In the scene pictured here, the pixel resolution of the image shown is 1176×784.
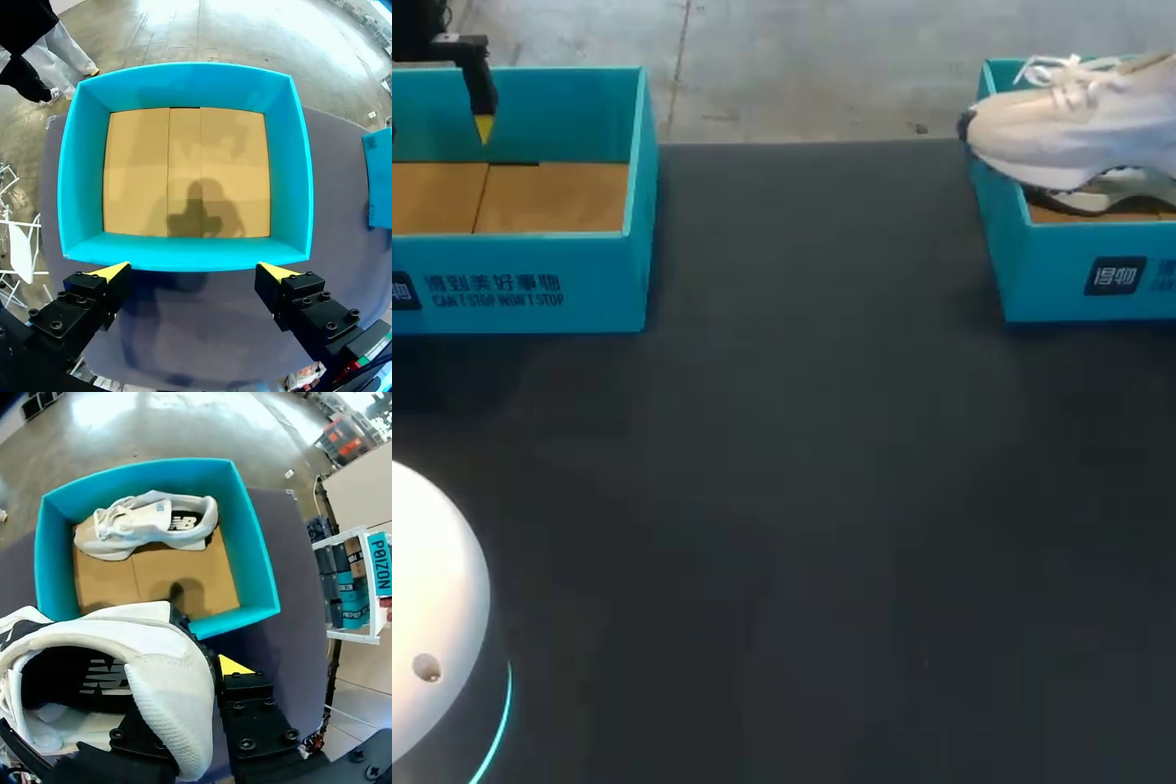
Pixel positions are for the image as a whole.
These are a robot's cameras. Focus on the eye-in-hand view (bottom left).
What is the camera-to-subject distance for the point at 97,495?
0.848ft

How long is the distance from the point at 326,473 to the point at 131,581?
3208 millimetres

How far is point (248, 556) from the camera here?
301 millimetres

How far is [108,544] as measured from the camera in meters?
0.277

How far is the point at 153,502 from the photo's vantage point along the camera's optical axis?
0.891ft

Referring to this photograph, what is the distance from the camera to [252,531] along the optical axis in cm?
26.8

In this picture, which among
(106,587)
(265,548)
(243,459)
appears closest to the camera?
(265,548)

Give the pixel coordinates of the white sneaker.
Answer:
(153, 661)

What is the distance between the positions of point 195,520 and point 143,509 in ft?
0.355

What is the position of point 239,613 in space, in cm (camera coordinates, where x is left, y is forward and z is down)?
(-7.8, 29.8, 4.6)

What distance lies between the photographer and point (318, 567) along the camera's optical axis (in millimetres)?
1155

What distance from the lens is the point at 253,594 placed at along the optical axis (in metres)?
0.313

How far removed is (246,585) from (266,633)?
0.511ft

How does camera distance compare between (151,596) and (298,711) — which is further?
(298,711)

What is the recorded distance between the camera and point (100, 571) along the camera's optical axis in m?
0.327

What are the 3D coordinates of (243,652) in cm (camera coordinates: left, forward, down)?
(-11.3, 37.8, 15.5)

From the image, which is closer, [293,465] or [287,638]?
[287,638]

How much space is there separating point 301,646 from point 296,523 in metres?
0.380
